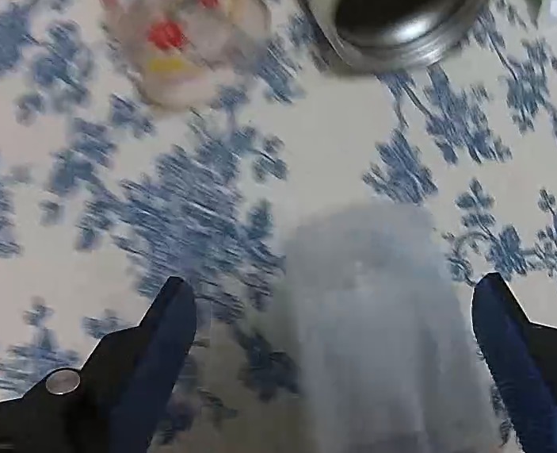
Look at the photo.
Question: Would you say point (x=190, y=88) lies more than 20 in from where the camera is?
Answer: No.

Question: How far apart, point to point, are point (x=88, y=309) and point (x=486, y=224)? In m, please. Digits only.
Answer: 0.171

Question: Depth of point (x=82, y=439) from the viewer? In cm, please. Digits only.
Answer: 7.4

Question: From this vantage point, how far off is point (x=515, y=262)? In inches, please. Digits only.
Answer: 7.6

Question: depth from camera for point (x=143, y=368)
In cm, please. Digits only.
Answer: 9.3

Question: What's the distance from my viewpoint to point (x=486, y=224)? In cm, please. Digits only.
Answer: 20.1

